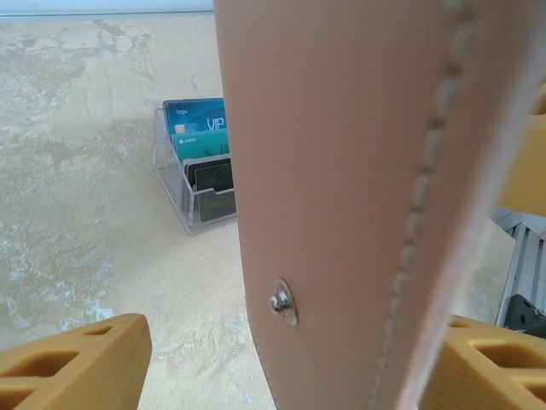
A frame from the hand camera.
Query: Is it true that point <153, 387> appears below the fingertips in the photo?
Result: Yes.
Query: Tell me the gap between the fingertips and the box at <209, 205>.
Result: The straight-line distance between the gripper tips and the box at <209, 205> is 25.0 cm.
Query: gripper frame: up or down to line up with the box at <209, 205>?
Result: In the gripper frame, the vertical direction toward the box at <209, 205> is down.
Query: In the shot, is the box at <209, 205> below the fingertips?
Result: No.
